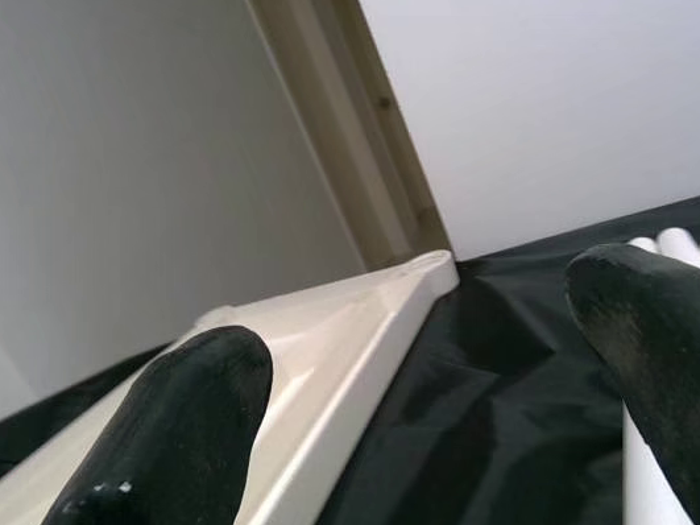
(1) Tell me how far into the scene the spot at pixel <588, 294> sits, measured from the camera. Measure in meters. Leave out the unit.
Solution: 0.09
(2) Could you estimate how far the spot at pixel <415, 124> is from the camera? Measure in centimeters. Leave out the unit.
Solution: 64
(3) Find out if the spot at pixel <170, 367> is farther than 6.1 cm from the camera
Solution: Yep.
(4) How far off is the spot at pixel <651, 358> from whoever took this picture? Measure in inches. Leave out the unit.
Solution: 3
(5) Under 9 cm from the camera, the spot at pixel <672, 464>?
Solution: Yep.
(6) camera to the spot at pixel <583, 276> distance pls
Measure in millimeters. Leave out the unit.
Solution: 94
